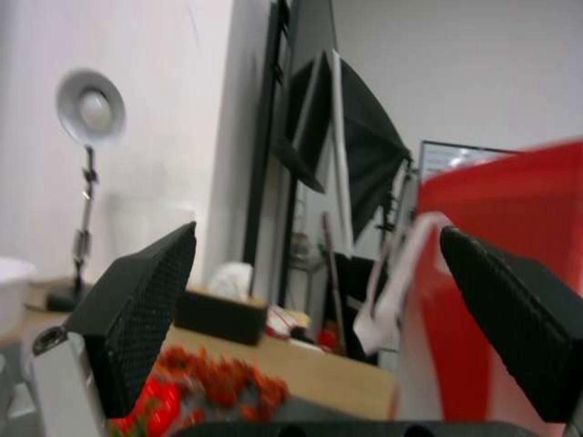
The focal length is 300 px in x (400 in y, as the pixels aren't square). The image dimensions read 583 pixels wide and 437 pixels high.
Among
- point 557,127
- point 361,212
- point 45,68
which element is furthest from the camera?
point 557,127

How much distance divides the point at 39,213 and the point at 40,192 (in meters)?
0.054

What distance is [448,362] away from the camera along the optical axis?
0.678 ft

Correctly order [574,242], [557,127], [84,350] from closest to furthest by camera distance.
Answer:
[84,350]
[574,242]
[557,127]

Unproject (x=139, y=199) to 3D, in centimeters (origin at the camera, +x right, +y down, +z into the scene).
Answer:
(-46.4, -4.4, 89.9)

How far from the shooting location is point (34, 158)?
3.245ft

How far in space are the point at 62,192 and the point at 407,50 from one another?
8.228 ft

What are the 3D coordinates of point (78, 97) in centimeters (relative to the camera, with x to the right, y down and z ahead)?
(-48.2, -20.7, 66.3)

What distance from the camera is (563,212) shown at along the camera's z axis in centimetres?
14.5

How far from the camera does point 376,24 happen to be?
99.68 inches

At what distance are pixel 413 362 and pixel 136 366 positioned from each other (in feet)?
0.763

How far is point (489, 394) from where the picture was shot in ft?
0.556

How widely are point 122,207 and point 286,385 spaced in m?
0.683

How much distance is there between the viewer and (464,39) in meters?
2.357

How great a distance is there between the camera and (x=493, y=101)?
2.292 metres

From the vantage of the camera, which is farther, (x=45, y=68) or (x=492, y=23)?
(x=492, y=23)

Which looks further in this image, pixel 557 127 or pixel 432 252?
pixel 557 127

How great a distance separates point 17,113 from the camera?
3.316 feet

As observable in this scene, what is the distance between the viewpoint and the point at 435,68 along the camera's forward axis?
2.405 m

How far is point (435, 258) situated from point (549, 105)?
109.52 inches

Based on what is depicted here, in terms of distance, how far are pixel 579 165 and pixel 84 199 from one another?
3.718 feet

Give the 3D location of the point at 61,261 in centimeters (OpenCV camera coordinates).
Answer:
(-74.7, 10.7, 95.3)

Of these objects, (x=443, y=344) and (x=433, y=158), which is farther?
(x=433, y=158)
